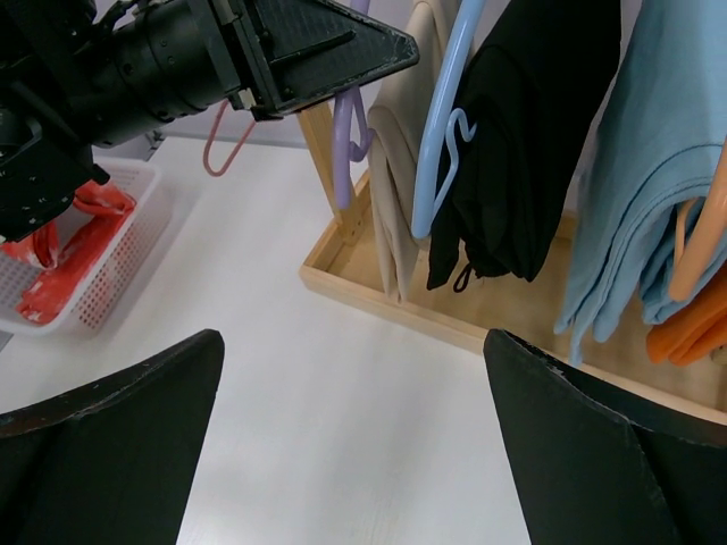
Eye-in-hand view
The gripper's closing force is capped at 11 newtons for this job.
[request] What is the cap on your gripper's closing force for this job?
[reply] My gripper's closing force is capped at 11 newtons.
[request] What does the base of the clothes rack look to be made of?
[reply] It looks like it is made of light-coloured wood.
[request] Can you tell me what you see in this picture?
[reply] A black robot gripper is holding a purple hanger by a small rack of hanging clothes on a white table, with a white basket holding something red off to the left and two dark gripper fingers in the foreground.
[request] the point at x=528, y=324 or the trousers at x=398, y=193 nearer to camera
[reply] The trousers at x=398, y=193
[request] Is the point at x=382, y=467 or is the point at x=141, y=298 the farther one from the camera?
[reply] The point at x=141, y=298
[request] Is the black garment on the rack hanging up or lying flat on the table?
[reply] Hanging up
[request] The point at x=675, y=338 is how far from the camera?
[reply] 38.0 cm
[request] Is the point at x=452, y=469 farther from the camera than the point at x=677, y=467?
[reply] Yes
